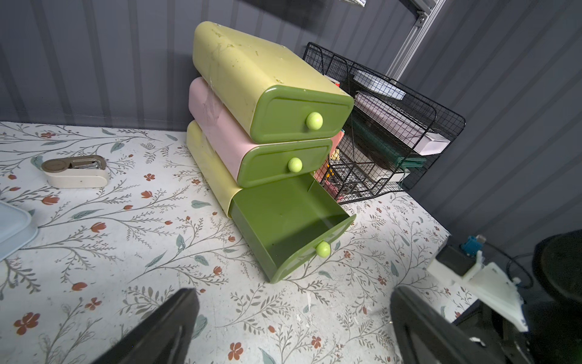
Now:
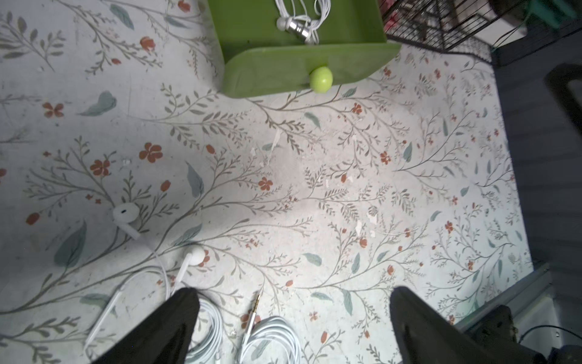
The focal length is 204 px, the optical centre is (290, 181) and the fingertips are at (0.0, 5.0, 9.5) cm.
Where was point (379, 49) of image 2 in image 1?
[346, 221]
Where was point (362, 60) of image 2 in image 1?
[339, 229]
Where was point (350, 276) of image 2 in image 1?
out of view
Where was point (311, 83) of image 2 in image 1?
[317, 253]
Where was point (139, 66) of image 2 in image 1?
[216, 287]
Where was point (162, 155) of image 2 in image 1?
[242, 350]
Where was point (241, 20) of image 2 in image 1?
[264, 232]
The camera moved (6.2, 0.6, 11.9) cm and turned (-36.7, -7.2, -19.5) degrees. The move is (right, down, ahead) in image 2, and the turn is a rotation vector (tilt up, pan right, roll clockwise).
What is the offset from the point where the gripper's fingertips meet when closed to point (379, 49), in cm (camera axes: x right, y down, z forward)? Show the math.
Match in image 1: (346, 221)
Lens distortion: small, but non-square pixels can throw off triangulation
Estimated depth ≈ 20.6 cm
Right of the camera ≈ 9.0 cm
Down from the camera ≈ -12.5 cm
Offset = (right, down, depth) - fingertips = (9.0, -12.5, 20.6) - (0.0, 5.0, 9.5) = (9.0, -17.5, 11.1) cm
Would closing now pinch that exact spot? no
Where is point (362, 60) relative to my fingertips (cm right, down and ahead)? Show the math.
Match in image 1: (339, 229)
Lens distortion: small, but non-square pixels can throw off triangulation
Estimated depth ≈ 21.7 cm
Right of the camera ≈ 7.6 cm
Down from the camera ≈ -12.0 cm
Offset = (right, down, depth) - fingertips = (7.6, -12.0, 21.7) - (0.0, 5.0, 9.5) = (7.6, -17.0, 12.2) cm
Would closing now pinch that exact spot? no
